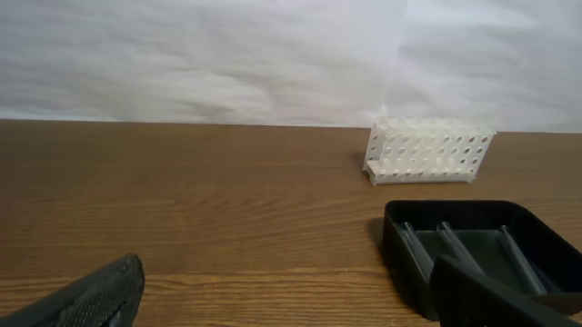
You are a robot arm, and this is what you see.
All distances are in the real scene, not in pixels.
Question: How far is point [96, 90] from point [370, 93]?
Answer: 21.8 inches.

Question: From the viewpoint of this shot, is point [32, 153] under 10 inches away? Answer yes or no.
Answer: No.

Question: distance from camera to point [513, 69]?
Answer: 24.4 inches.

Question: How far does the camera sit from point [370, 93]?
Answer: 24.5 inches.

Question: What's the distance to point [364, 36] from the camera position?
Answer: 22.1 inches.

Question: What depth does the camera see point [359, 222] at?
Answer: 15.1 inches.

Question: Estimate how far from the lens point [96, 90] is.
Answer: 22.6 inches.

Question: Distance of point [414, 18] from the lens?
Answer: 21.7 inches.

